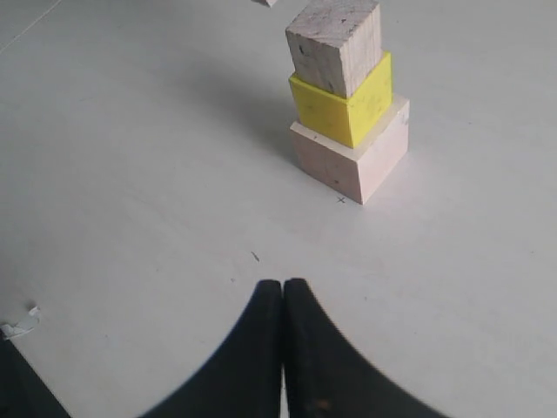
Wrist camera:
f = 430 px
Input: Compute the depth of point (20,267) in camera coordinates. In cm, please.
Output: 50.2
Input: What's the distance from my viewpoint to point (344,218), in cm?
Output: 44.2
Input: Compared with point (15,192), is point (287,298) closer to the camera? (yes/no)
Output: yes
